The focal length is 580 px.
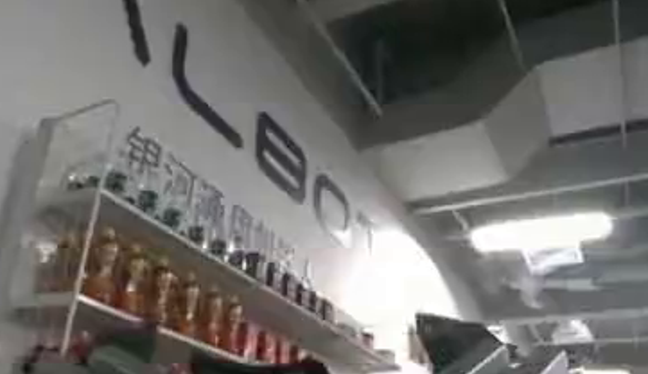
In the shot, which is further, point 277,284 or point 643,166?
point 643,166

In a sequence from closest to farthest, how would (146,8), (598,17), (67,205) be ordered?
1. (67,205)
2. (146,8)
3. (598,17)

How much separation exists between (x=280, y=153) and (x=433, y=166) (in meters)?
0.558

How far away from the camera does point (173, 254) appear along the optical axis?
69.6 centimetres

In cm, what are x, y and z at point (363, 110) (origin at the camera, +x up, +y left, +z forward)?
(21.3, -10.4, 165.6)

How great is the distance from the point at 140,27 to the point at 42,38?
20.6 cm

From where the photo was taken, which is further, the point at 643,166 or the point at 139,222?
the point at 643,166

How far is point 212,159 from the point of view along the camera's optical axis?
100.1 cm

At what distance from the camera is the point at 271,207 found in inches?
44.70

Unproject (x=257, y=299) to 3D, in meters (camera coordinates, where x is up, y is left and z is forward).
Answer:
(-0.158, 0.096, 0.822)

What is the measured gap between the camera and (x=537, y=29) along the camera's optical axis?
1566 millimetres

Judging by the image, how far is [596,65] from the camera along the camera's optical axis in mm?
1520

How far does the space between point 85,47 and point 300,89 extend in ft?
2.112

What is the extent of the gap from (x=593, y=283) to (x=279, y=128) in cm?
142.5

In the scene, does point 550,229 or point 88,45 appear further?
point 550,229

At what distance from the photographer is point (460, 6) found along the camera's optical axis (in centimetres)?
156.2

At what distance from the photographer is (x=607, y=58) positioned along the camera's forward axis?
59.17 inches

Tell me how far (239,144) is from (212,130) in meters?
0.080

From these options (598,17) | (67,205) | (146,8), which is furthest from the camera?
(598,17)

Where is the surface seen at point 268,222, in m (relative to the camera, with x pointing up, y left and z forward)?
(-0.067, 0.110, 1.116)

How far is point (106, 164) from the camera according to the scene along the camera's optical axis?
0.672 metres

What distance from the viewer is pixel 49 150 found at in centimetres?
66.4

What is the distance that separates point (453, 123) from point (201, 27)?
2.350ft
